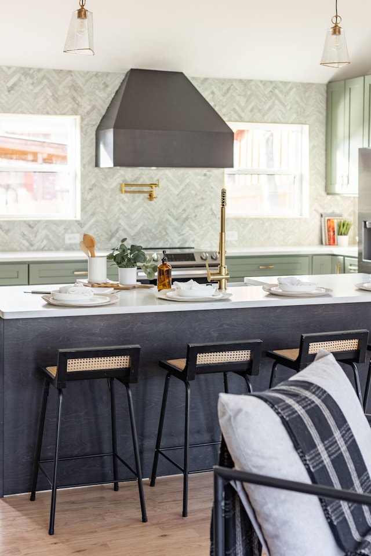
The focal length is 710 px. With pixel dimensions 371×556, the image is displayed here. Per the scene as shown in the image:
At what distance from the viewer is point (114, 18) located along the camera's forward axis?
17.1 ft

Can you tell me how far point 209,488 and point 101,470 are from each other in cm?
51

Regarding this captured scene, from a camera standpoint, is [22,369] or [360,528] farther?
[22,369]

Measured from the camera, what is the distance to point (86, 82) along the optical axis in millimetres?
5973

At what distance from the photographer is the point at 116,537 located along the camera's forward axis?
9.15ft

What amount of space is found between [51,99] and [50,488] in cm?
364

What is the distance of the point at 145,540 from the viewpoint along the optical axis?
2.77 metres

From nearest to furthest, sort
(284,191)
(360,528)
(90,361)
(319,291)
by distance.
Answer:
(360,528), (90,361), (319,291), (284,191)

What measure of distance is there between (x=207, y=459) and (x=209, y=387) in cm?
37

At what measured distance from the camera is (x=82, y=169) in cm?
603

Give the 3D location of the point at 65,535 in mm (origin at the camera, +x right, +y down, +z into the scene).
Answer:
(-469, 1010, 2799)

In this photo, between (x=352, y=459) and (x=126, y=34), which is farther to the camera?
(x=126, y=34)

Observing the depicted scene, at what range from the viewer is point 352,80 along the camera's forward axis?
250 inches

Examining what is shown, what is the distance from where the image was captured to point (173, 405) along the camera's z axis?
344 centimetres

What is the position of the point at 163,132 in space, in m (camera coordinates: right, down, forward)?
(-0.18, -1.15, 5.61)

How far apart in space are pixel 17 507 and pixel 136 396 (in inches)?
28.2

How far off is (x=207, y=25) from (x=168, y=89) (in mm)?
627

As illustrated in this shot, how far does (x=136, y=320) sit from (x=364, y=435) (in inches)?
60.2

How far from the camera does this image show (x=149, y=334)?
10.9 feet

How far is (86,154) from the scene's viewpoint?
6.03 meters

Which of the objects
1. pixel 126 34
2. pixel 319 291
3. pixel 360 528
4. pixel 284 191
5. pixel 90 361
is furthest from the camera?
pixel 284 191

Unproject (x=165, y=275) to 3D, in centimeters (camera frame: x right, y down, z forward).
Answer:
(-10, -1, 368)
